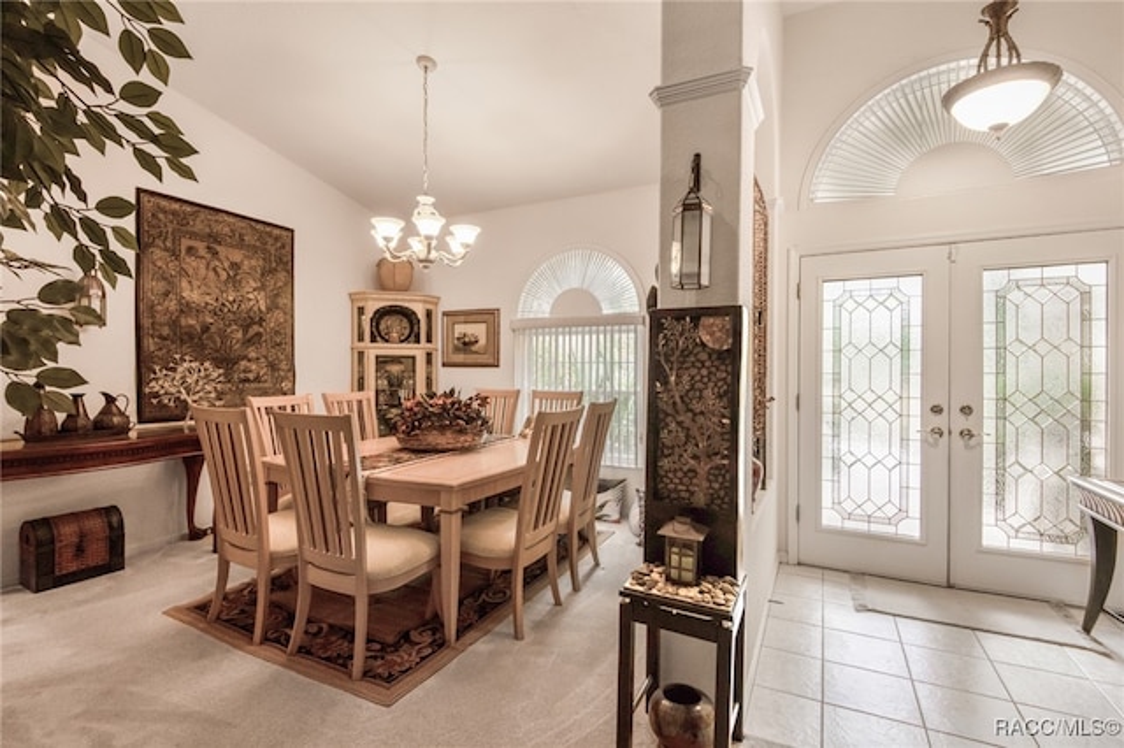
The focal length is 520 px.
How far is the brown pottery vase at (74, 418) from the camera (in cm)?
320.8
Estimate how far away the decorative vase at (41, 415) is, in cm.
307.2
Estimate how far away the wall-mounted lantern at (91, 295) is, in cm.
314.6
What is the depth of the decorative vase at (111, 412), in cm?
333.4
